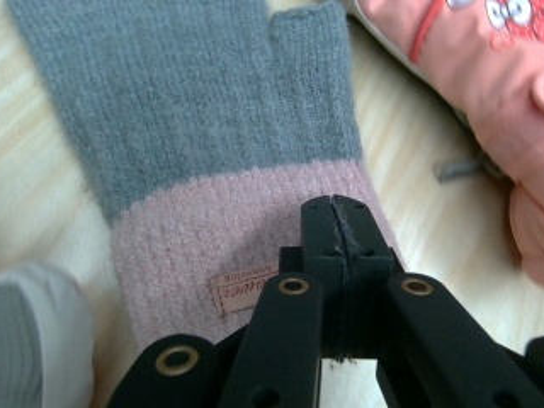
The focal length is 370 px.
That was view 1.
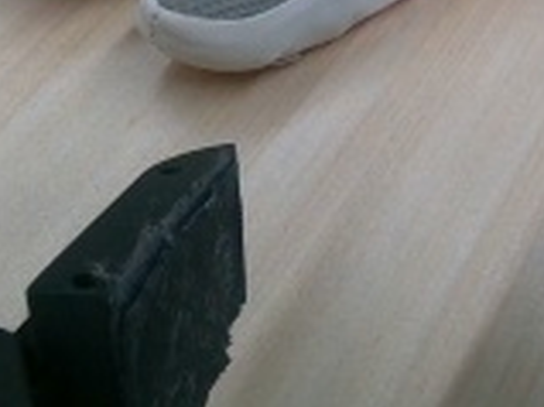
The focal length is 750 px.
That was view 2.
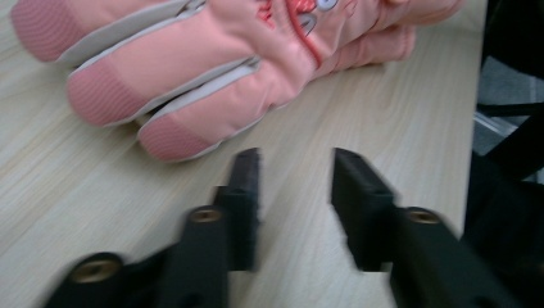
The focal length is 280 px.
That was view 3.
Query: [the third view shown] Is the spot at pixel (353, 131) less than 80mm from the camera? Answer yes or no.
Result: No
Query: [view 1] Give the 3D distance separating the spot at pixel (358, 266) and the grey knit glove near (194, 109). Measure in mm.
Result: About 72mm apart.
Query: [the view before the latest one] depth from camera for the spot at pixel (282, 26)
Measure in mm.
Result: Estimated at 130mm.
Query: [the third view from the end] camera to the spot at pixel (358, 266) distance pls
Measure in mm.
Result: I'd say 75mm.
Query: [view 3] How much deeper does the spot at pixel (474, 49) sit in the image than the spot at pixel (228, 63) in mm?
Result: The spot at pixel (474, 49) is farther by 150mm.
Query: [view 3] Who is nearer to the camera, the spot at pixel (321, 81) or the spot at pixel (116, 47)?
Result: The spot at pixel (116, 47) is nearer the lens.
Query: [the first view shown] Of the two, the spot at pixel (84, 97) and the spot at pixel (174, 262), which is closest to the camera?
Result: That's the spot at pixel (174, 262).
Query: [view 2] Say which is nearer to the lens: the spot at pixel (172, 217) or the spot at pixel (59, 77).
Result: I'd say the spot at pixel (172, 217).
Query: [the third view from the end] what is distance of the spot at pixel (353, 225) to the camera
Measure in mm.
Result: I'd estimate 87mm.
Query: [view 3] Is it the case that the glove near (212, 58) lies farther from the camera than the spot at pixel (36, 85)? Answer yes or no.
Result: No
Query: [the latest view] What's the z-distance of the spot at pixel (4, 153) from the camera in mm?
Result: Somewhere near 125mm.
